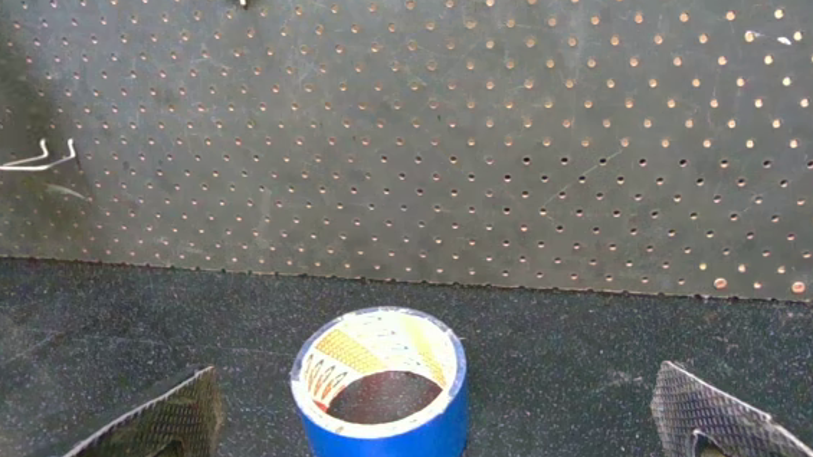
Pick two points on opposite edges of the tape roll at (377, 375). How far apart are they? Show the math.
True size ≈ 8.5 cm
Edge pixels: (294, 396), (467, 391)
Size in the image = sqrt((467 - 294)^2 + (396 - 391)^2) = 173 px
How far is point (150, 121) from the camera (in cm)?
36.9
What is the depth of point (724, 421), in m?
0.076
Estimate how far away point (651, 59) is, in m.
0.289
